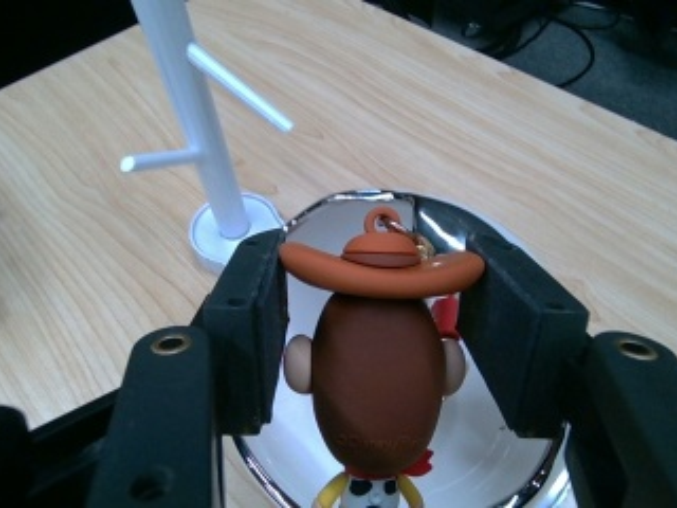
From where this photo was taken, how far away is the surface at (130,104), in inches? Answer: Around 15.7in.
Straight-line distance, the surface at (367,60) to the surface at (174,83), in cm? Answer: It comes to 25.7cm.
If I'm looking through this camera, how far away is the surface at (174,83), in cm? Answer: It's about 20.2cm away.
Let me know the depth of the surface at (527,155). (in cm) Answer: Around 33.8cm.
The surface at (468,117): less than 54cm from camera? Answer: yep
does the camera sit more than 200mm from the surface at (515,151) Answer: yep
